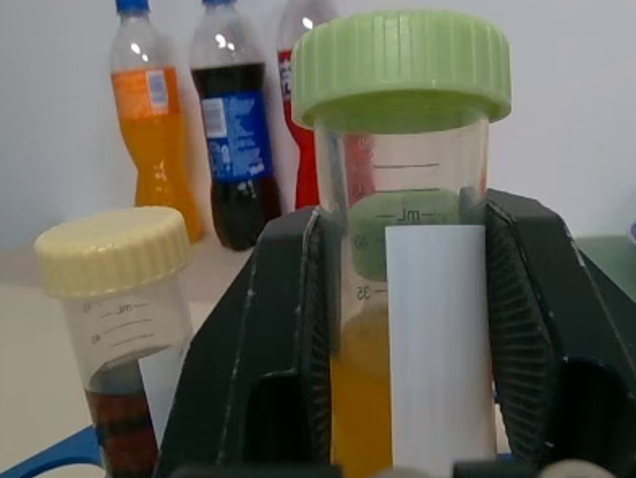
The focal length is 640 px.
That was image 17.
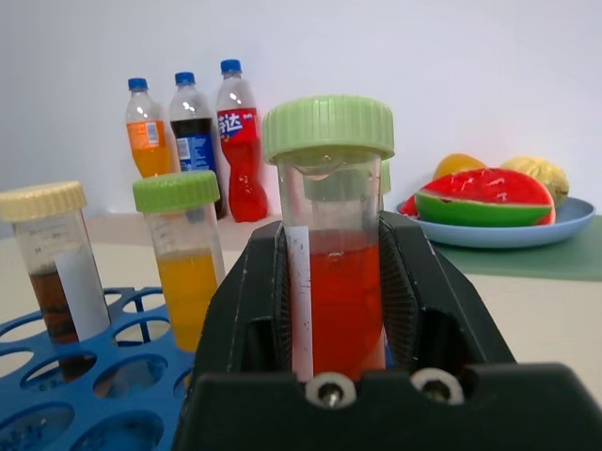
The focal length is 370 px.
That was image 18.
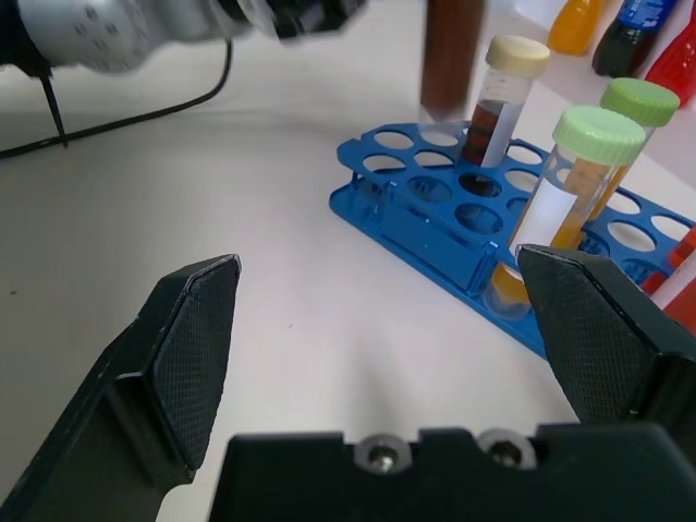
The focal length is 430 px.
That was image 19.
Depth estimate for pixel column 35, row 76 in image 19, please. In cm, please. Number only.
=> 26.1
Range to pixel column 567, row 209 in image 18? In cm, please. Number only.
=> 40.7
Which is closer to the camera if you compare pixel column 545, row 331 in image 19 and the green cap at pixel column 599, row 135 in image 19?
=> pixel column 545, row 331 in image 19
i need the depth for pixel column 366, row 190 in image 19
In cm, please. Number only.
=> 30.7
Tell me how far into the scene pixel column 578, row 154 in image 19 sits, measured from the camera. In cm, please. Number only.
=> 18.0
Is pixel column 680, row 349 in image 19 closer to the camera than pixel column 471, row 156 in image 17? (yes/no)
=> yes
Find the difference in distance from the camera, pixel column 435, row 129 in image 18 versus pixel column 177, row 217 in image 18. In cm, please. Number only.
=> 37.0
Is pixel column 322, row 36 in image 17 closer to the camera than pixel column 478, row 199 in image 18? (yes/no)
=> yes
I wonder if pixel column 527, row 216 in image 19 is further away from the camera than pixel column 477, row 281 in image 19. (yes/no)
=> no
